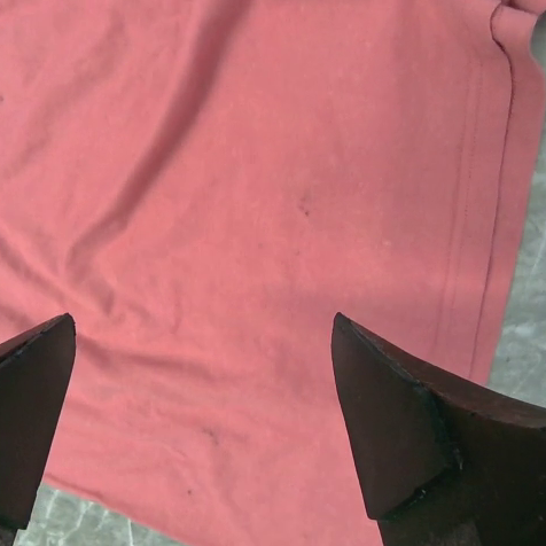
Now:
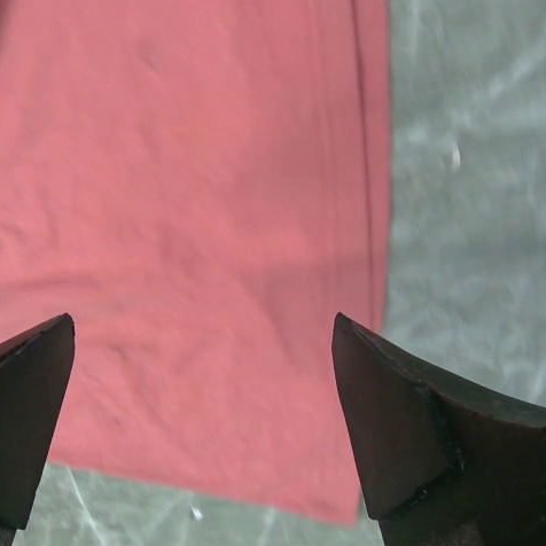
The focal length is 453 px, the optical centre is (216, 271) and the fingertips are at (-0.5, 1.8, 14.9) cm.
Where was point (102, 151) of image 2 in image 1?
[243, 271]
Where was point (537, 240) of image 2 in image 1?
out of view
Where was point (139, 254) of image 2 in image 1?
[255, 362]
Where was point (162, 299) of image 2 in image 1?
[264, 404]
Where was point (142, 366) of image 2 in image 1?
[229, 453]
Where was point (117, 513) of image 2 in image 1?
out of view
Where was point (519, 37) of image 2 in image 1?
out of view
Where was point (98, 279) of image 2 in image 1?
[210, 373]
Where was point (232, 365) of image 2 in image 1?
[312, 470]
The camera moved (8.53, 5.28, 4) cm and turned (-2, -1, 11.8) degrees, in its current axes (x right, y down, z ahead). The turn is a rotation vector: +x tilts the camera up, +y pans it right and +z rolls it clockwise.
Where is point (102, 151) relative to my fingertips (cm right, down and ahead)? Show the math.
In image 1: (243, 271)
Lens distortion: small
Without the rotation = (243, 271) rotated by (2, 1, -11.8) degrees = (249, 249)
Disparity in x = 249 - 102 = 147 px
Pixels from centre = 249 - 216 = 33 px
Depth = (focal length × move right - pixels from centre × move ahead) / disparity = (453 × 8.53 - 33 × 4) / 147 = (3864.09 - 132) / 147 = 3732.09 / 147 = 25.4 cm
Right of the camera = (x - centre x) × depth / focal length = (102 - 216) × 25.4 / 453 = -6.4 cm
Down from the camera = (y - centre y) × depth / focal length = (151 - 271) × 25.4 / 453 = -6.7 cm
From the fingertips = (right, down, depth) - fingertips = (-6.4, -6.7, 25.4) - (-0.5, 1.8, 14.9) = (-5.9, -8.5, 10.5) cm
Between the fingers? no
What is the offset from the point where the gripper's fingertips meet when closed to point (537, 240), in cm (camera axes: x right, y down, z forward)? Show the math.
In image 1: out of view, so can't triangulate
Estimated depth ≈ 20.4 cm
Right of the camera ≈ 14.7 cm
Down from the camera ≈ -1.4 cm
From the fingertips = (right, down, depth) - fingertips = (14.7, -1.4, 20.4) - (-0.5, 1.8, 14.9) = (15.2, -3.2, 5.5) cm
Between the fingers? no
